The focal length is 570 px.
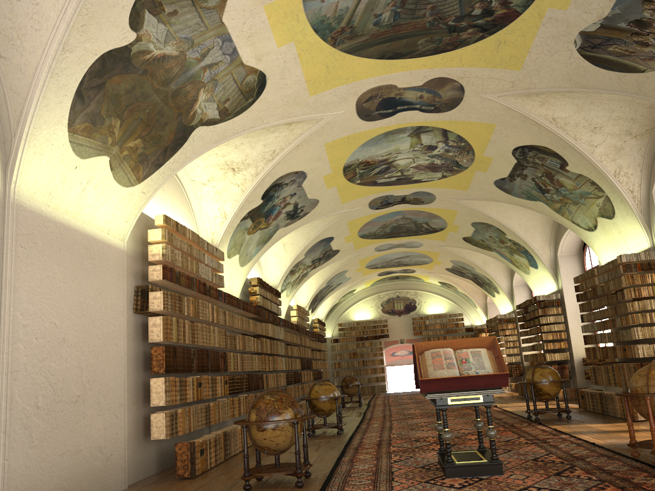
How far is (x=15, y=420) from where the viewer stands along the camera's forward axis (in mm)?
6770

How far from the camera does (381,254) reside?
29771 millimetres

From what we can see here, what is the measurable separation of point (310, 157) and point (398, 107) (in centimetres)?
268

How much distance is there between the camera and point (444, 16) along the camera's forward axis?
386 inches

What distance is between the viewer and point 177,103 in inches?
371

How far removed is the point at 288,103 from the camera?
11.6m

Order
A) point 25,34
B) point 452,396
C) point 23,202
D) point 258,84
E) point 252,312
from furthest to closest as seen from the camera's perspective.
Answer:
1. point 252,312
2. point 258,84
3. point 452,396
4. point 23,202
5. point 25,34

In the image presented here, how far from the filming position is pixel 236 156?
13.4m

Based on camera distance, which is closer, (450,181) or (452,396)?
(452,396)

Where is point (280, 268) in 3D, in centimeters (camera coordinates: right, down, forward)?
(-184, 47, 2220)

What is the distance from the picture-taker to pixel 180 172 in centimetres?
1349

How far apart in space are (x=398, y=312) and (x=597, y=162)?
26.4m

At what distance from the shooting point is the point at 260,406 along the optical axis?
865 cm

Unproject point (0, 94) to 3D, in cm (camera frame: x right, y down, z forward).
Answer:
(-408, -202, 707)

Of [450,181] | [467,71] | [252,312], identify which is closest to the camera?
[467,71]

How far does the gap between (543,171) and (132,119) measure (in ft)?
36.4

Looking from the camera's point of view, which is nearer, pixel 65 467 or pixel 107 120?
pixel 65 467

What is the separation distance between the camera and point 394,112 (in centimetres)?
1337

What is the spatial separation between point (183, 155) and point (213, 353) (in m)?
4.61

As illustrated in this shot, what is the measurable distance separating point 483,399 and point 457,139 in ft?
28.3

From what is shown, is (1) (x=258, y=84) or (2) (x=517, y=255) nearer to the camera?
(1) (x=258, y=84)

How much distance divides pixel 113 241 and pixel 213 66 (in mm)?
3415

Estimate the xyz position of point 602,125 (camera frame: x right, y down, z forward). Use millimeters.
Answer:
(6249, -2986, 12899)
